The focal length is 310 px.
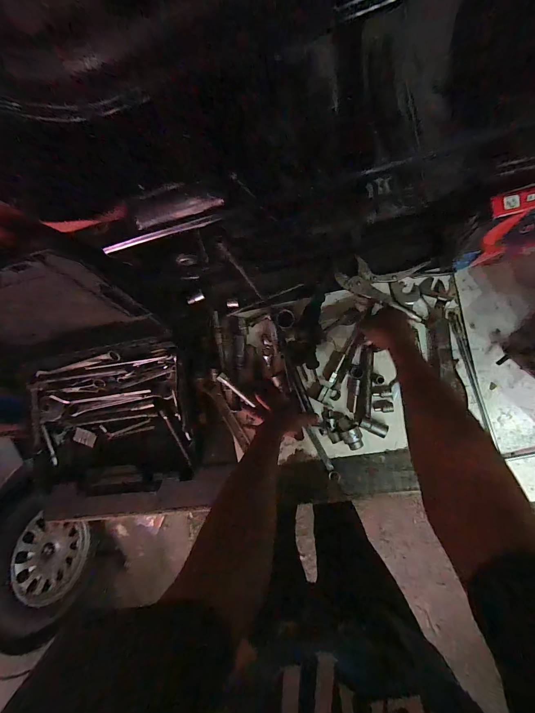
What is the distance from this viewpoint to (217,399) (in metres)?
0.700

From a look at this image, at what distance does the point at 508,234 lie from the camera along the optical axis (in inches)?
19.53

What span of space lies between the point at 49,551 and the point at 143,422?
42.99 inches

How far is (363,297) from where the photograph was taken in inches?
25.24

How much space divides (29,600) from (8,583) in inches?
5.29

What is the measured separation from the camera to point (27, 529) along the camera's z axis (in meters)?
1.232

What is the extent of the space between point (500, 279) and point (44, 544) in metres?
1.831

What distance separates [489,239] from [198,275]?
0.544m

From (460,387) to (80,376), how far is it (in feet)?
2.741

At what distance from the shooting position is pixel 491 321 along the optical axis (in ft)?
2.012

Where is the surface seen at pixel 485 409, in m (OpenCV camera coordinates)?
(0.436, 0.106, 0.615)

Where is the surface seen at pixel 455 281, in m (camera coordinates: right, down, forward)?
(0.385, -0.154, 0.630)

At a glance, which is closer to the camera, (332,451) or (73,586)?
(332,451)

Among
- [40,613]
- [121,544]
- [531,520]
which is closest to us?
[531,520]

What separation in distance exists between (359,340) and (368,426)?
180 mm

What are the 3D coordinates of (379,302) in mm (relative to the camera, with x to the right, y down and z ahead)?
(232, -111, 635)

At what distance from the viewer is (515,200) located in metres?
0.429

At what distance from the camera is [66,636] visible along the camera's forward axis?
137.1 centimetres

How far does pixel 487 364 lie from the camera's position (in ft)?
2.030

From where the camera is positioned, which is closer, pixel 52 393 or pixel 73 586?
pixel 52 393

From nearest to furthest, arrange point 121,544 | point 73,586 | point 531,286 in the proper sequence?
1. point 531,286
2. point 73,586
3. point 121,544

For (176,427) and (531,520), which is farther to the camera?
(176,427)

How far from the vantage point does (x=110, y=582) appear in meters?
1.575
